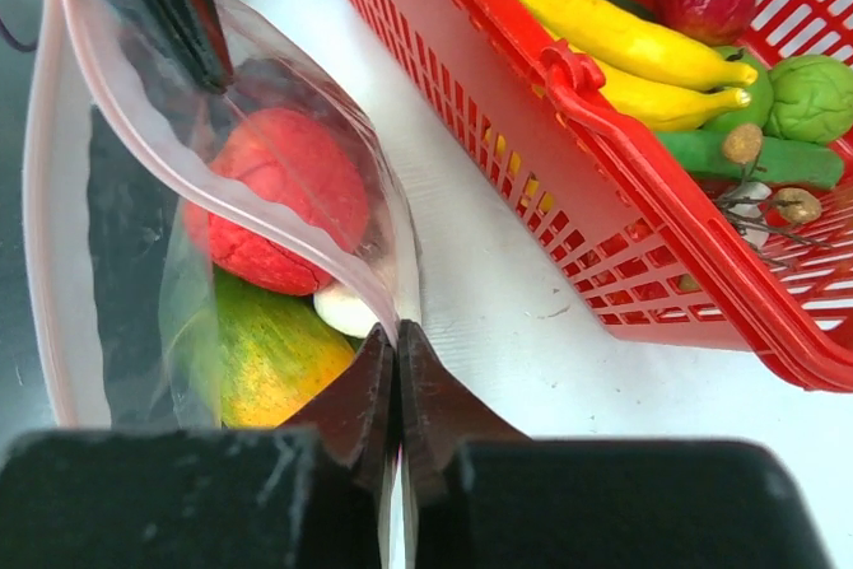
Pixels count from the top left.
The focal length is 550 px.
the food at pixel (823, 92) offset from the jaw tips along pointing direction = 26 centimeters.
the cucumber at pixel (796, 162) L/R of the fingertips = Right.
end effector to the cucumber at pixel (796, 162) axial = 22 centimeters.
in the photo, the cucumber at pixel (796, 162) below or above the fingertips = Above.
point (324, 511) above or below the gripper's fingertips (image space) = Below.
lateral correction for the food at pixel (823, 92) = Right.
